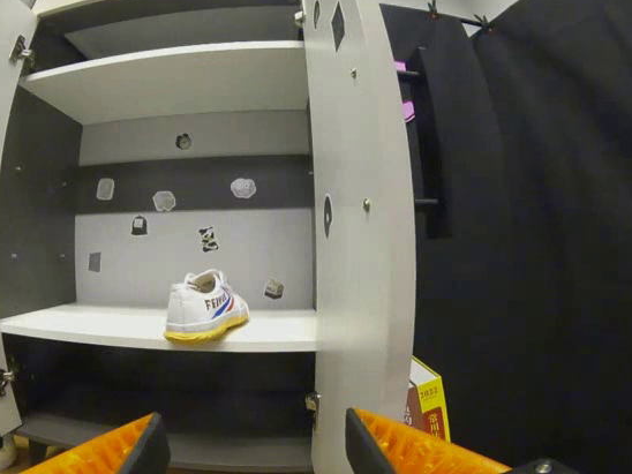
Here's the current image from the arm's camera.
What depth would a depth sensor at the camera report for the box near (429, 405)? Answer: The distance from the camera to the box near (429, 405) is 19.3 inches.
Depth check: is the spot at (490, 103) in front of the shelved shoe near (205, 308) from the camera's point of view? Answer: No.
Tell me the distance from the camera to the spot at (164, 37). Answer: The spot at (164, 37) is at a depth of 24.0 inches.
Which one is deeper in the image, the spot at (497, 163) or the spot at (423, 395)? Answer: As for the spot at (423, 395) and the spot at (497, 163), the farther away is the spot at (497, 163).
